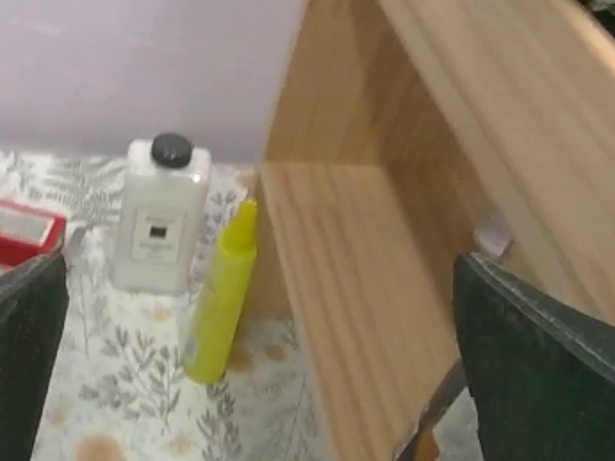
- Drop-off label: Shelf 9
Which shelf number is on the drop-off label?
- The label says shelf 9.
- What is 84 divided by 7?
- 84 divided by 7 is 12.
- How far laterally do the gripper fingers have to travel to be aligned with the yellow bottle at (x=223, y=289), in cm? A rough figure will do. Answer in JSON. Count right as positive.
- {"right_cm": -3}
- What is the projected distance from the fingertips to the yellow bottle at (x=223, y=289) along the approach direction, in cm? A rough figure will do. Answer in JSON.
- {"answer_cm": 22}
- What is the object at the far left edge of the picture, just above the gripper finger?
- It is a red, box-like object with some white on it.
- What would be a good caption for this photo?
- A robot gripper reaches toward a wooden shelf unit with a few small items standing beside it.
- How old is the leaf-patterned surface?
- I can't tell how old it is from a photo.
